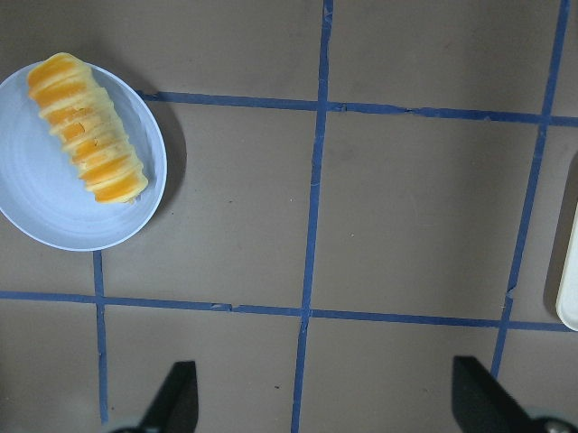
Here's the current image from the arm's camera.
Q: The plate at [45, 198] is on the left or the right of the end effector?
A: left
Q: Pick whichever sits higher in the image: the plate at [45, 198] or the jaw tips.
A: the plate at [45, 198]
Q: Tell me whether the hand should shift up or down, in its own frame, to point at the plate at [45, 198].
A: up
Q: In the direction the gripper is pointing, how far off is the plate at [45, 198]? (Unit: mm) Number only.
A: 314
